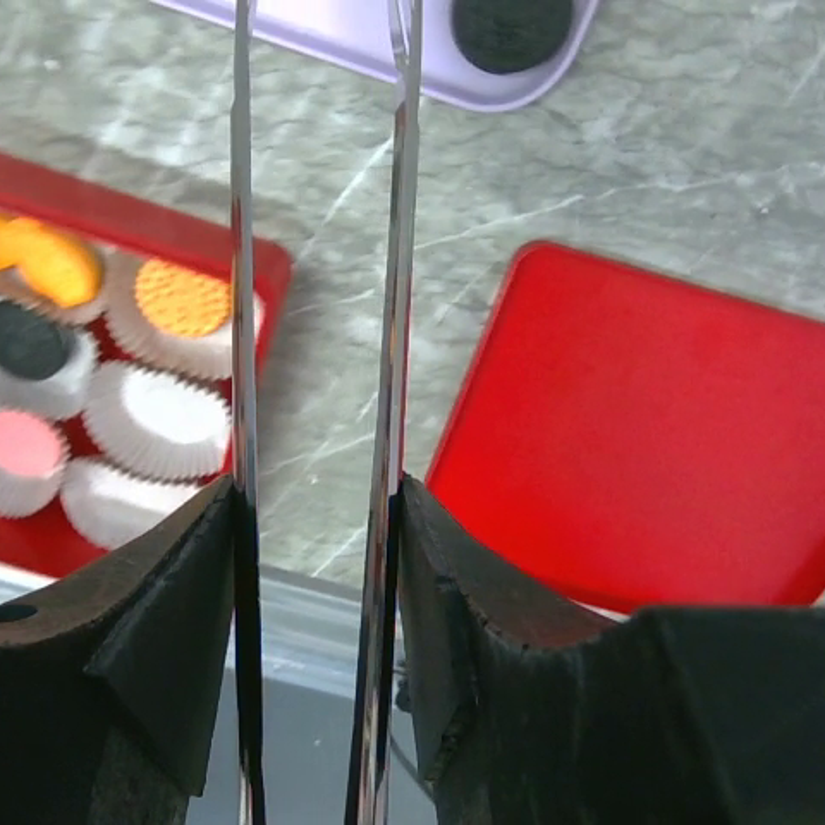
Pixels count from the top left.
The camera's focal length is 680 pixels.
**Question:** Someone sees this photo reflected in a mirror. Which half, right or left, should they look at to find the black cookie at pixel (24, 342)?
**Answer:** Right.

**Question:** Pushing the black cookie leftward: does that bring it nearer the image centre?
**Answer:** No.

